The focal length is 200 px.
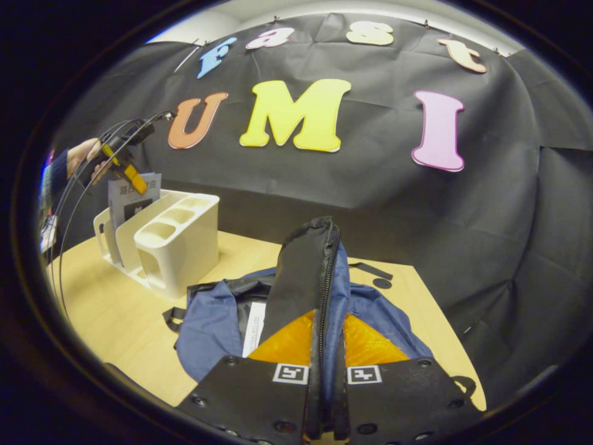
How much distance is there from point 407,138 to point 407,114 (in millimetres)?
97

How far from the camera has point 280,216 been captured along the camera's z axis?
66.5 centimetres

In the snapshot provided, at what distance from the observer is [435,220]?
514 mm

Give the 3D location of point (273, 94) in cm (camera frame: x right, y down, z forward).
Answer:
(-10.2, -52.6, 59.9)

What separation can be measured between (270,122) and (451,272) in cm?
85.7

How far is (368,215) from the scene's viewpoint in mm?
579

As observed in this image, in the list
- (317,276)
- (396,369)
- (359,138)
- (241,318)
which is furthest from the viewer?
(359,138)

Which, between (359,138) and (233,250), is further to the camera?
(233,250)

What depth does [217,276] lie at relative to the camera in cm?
46.4

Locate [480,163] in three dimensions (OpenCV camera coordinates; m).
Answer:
(0.546, -0.230, 0.405)

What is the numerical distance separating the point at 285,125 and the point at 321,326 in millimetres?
667

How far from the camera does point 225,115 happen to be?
67.2 centimetres

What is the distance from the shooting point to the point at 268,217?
68.1cm

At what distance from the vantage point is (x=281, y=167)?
0.632m

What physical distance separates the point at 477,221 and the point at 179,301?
33.50 inches

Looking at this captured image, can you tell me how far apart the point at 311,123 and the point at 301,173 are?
0.193 metres

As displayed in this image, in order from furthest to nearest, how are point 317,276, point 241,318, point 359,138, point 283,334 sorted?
point 359,138, point 241,318, point 317,276, point 283,334

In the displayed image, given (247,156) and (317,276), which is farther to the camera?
(247,156)

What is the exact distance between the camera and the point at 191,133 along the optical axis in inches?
28.04

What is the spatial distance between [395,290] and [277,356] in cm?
47.8

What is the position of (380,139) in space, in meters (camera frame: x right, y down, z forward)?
(0.234, -0.281, 0.514)

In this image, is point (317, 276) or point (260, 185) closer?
point (317, 276)

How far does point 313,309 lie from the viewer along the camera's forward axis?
0.414 ft
